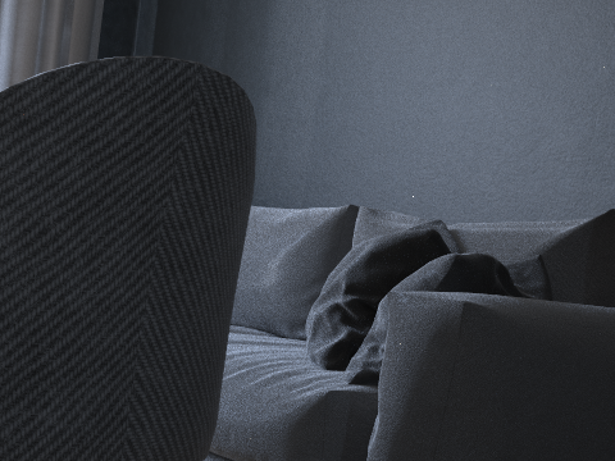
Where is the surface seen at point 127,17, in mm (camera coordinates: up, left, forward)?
(949, 802, 5080)

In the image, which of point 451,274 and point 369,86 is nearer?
point 451,274

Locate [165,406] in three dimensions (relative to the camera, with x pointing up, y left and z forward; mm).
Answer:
(-198, 159, 1270)

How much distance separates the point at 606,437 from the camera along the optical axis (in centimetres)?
186

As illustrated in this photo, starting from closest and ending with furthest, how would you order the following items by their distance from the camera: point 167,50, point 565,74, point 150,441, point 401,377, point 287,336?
point 150,441, point 401,377, point 565,74, point 287,336, point 167,50

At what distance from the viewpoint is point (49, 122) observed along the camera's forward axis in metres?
1.13

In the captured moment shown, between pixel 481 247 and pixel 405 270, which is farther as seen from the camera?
pixel 481 247

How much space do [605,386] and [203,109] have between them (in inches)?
37.7

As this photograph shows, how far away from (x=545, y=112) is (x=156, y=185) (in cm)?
185

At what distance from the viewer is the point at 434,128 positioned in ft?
10.6

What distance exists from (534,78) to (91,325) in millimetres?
1977

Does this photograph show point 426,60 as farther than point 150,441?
Yes

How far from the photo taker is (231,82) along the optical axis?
48.9 inches

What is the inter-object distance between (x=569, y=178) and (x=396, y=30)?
903 mm

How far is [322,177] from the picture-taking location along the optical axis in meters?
3.70

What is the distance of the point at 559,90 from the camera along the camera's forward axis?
284 cm

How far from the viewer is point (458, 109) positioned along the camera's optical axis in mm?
3162

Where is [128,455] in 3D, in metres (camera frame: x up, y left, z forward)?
(-0.25, 0.20, 1.23)

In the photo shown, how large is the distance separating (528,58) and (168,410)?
1.94 meters

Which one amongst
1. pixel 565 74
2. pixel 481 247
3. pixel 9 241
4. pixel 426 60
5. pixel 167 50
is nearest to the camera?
pixel 9 241

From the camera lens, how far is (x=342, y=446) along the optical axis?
1.94 meters

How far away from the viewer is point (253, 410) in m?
2.07

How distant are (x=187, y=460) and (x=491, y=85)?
195 cm
